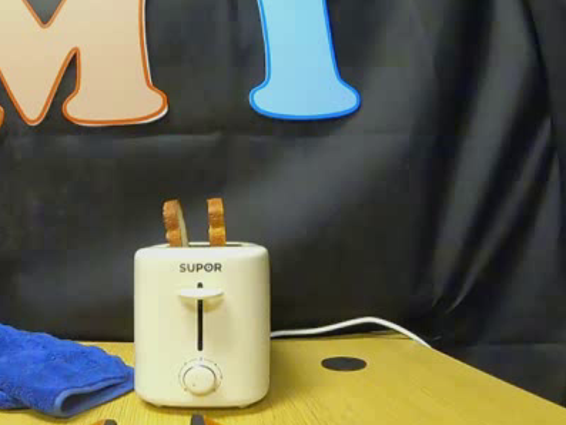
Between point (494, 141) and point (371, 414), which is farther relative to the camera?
point (494, 141)

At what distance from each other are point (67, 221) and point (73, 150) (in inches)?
4.98

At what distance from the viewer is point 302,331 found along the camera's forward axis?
27.38 inches

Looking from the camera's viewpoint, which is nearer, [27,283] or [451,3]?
[27,283]

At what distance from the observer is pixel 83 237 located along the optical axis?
2.116ft

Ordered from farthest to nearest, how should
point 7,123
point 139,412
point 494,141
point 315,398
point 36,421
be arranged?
1. point 494,141
2. point 7,123
3. point 315,398
4. point 139,412
5. point 36,421

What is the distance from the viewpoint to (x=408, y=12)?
0.73m

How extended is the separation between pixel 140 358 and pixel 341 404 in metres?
0.20

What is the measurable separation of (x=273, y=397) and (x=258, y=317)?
0.11 metres

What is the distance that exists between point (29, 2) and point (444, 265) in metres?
0.85

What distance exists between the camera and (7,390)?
0.34 m

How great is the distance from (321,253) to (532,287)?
1.323 feet

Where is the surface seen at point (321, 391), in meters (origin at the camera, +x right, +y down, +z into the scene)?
(0.050, 0.213, 0.454)

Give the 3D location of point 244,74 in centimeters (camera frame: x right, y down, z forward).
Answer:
(-5.2, -24.3, 68.3)

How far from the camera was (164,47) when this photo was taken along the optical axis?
0.66 m

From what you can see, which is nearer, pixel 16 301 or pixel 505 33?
pixel 16 301

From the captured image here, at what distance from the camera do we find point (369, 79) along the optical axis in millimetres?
717

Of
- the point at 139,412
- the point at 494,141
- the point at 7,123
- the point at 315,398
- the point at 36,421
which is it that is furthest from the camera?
the point at 494,141

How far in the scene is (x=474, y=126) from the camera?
2.388ft

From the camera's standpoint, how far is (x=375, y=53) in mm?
722

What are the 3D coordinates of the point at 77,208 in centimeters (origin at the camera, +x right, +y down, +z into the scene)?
(-30.9, -0.7, 64.0)

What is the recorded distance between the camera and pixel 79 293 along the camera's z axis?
0.65 m

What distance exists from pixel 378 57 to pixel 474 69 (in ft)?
0.60
